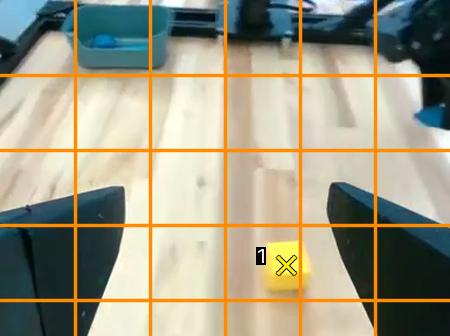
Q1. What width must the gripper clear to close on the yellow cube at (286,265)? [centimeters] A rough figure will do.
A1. ~4 cm.

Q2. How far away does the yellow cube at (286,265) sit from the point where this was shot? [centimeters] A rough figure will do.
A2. ~31 cm.

